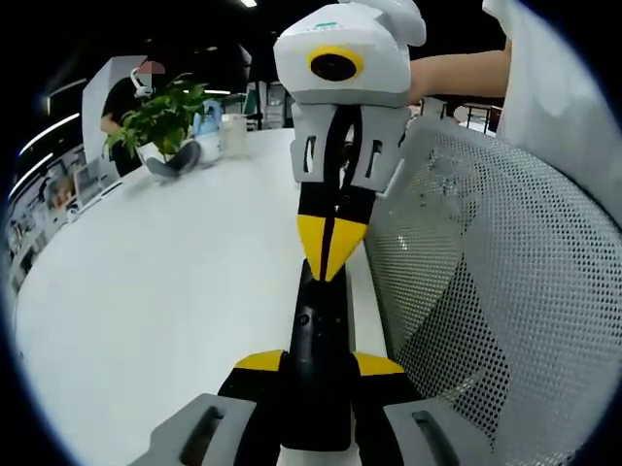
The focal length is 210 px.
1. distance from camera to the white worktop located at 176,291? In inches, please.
Its depth is about 6in.
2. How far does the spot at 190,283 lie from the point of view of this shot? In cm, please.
The depth is 17cm.
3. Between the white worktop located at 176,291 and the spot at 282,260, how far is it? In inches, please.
Just about 4in.
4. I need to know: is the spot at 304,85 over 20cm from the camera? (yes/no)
No.
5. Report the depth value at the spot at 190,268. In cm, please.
Around 18cm.
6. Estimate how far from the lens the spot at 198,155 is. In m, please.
I'd estimate 0.47m.
